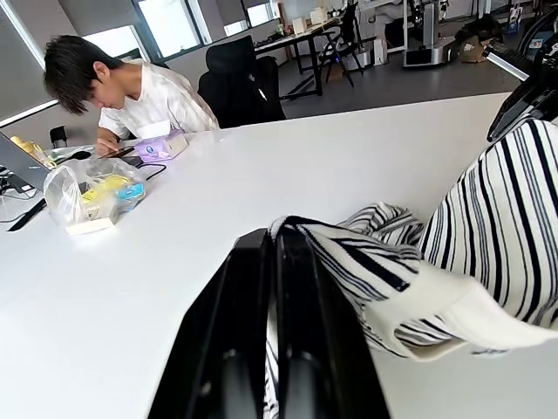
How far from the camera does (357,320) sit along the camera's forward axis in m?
0.061

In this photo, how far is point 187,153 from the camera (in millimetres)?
832

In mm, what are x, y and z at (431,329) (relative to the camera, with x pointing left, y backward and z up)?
(-60, -106, -42)

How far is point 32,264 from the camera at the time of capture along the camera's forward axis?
53.8 centimetres

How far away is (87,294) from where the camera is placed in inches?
16.17

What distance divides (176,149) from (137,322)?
64.3cm

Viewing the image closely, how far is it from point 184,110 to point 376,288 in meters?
1.131

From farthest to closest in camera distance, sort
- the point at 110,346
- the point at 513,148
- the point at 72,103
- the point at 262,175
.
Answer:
the point at 72,103 > the point at 262,175 > the point at 110,346 > the point at 513,148

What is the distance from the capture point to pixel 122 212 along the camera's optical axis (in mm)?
607

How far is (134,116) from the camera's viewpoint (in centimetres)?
109.3

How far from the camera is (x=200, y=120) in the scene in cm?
106.2

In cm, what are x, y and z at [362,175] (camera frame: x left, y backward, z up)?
(-13.9, -44.9, 8.3)

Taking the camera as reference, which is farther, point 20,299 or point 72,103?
point 72,103

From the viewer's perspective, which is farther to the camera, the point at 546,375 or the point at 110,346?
the point at 110,346

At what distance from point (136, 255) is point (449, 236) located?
1.515 feet

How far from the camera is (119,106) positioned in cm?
102.9

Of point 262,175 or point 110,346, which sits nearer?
point 110,346

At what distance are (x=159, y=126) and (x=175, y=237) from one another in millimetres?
543

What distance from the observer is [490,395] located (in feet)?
0.615

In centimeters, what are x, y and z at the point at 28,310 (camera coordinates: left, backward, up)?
(40.7, -42.0, -13.8)

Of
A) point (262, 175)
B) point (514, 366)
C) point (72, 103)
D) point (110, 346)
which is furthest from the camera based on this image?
point (72, 103)

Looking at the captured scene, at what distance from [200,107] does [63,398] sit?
1029 millimetres

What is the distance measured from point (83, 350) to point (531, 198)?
0.457 m
